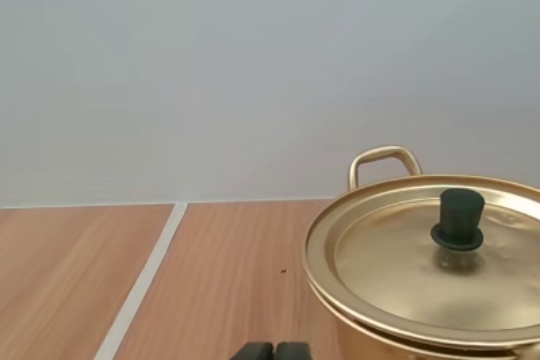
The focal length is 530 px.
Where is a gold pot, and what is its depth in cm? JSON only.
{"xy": [466, 288], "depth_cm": 24.9}
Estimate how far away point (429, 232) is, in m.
0.287
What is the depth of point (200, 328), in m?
0.347
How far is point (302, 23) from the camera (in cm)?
41.5
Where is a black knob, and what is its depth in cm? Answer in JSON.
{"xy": [456, 232], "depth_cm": 27.3}
